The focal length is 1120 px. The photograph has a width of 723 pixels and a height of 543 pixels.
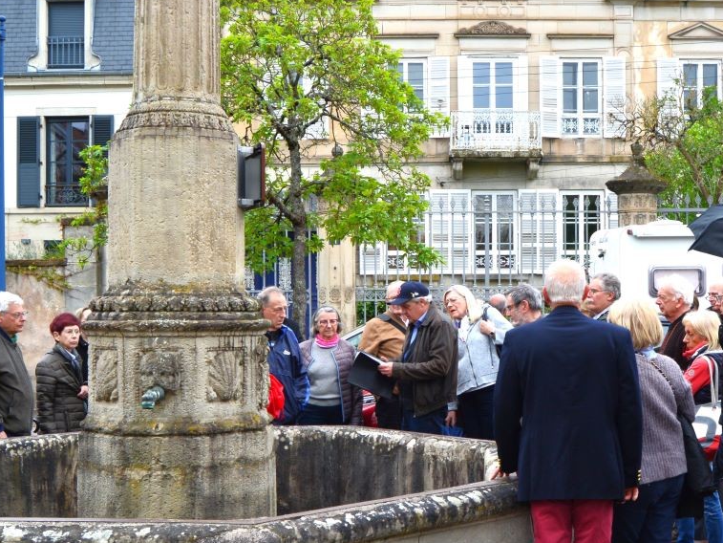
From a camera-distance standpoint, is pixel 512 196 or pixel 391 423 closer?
pixel 391 423

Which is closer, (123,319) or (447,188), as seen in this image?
(123,319)

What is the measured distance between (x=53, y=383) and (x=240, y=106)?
11.3 m

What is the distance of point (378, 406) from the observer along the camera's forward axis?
27.5ft

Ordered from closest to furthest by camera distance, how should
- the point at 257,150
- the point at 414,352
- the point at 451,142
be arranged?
the point at 257,150 → the point at 414,352 → the point at 451,142

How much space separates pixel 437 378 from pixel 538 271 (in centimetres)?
1419

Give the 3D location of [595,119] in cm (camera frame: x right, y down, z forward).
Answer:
(627, -409, 2975)

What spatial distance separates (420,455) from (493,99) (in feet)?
80.2

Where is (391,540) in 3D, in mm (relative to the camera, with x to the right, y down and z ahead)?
(118, 1074, 4449)

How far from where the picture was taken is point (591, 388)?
4.80 m

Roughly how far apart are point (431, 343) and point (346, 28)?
1203 cm

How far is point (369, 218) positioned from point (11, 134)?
16079 mm

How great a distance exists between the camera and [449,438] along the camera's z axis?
21.0 ft

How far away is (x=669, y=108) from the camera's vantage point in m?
27.1

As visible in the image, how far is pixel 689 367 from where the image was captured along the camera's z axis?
23.3 feet

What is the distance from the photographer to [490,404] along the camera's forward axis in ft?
27.0

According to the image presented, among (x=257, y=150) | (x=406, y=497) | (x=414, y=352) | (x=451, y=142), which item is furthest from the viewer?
(x=451, y=142)

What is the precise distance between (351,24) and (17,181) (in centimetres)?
1514

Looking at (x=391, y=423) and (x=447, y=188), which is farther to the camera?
(x=447, y=188)

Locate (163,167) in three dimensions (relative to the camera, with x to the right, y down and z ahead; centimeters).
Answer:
(-92, -48, 538)

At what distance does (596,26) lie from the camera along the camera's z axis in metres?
29.9

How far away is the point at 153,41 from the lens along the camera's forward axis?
18.0ft

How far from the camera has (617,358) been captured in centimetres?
483
